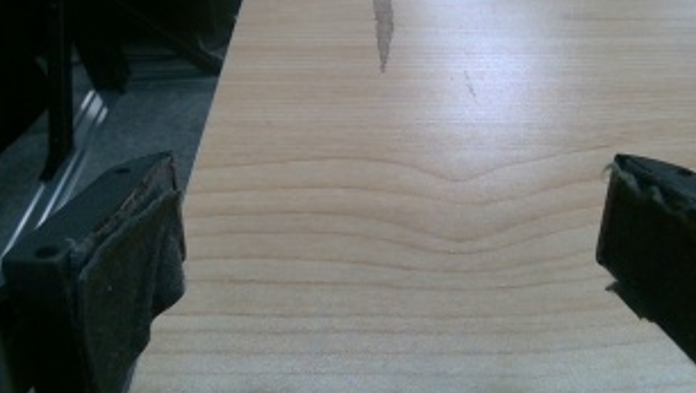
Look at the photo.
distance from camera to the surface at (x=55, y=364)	2.6 in
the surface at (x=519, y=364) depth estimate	4.9 in
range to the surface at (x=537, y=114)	7.4 in
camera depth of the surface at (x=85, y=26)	52.1 in
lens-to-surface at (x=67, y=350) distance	2.6 in
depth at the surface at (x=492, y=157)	6.8 in
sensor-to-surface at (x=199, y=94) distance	59.7 in
